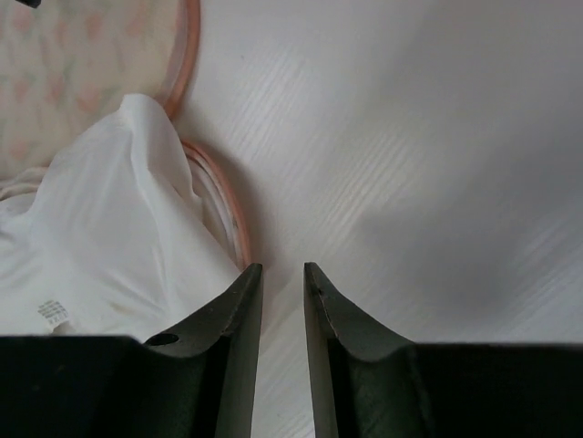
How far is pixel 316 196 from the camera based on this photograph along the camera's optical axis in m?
0.201

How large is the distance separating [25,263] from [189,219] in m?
0.180

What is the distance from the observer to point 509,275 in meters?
0.168

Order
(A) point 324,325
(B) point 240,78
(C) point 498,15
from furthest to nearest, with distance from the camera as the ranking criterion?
(B) point 240,78 → (C) point 498,15 → (A) point 324,325

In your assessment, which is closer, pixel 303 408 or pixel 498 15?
pixel 498 15

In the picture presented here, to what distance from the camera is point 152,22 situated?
0.784 feet

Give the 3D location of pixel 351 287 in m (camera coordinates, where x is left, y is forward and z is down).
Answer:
(-0.034, 0.203, 0.037)

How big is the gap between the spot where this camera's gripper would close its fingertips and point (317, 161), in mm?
74

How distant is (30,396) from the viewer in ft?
0.100

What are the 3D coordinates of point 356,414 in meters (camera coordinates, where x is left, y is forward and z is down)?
(-0.011, 0.059, 0.032)

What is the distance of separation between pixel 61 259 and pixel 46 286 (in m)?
0.039

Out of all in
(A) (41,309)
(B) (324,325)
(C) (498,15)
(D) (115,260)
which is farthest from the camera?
(A) (41,309)

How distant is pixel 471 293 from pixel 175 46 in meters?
0.229

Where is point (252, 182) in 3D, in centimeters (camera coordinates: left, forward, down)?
(2.4, 22.0, -2.4)

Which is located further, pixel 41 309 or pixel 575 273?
pixel 41 309

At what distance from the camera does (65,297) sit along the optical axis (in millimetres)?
278

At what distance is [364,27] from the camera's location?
0.574 feet

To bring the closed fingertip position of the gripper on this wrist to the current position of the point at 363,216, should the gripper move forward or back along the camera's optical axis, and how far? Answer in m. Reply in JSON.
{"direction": "forward", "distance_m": 0.042}

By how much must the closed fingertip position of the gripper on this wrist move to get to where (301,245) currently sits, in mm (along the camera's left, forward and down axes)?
(-9, 62, -6)

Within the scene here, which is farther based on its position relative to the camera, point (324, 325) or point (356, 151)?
point (356, 151)

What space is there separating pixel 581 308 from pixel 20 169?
0.443 m

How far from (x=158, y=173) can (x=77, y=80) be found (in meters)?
0.135

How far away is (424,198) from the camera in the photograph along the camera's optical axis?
17.8cm

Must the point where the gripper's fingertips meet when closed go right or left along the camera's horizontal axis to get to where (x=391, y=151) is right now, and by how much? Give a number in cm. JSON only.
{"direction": "right", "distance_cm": 5.4}

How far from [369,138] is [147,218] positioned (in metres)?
0.159

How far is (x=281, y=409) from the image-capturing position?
0.243 meters

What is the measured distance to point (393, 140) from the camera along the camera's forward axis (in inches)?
7.03
